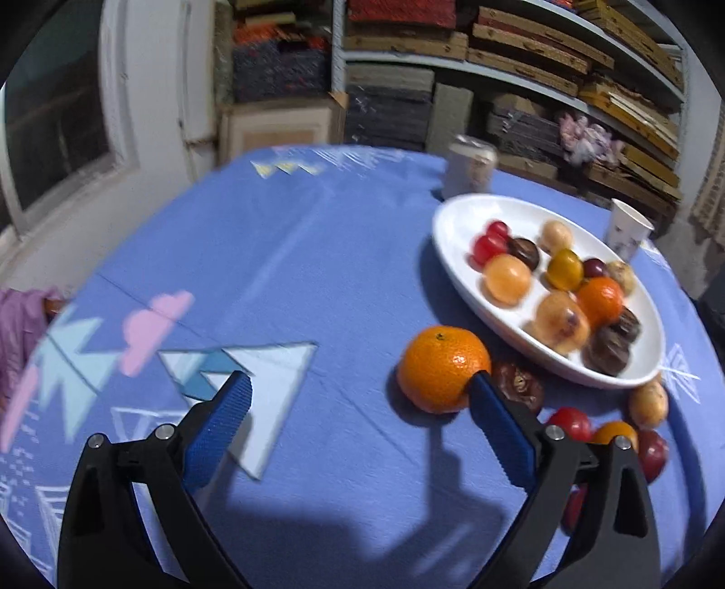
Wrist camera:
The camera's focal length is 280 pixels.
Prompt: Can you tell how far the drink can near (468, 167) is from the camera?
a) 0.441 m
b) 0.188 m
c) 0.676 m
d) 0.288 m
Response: d

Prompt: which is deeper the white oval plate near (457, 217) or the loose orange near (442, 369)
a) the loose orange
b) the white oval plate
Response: b

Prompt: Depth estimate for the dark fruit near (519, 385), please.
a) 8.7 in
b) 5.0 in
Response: b

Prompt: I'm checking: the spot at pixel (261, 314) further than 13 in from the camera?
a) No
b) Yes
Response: a

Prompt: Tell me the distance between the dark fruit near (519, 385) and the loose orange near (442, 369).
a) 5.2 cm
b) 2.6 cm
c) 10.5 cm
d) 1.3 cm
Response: a

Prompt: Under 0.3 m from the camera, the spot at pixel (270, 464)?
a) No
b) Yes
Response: b

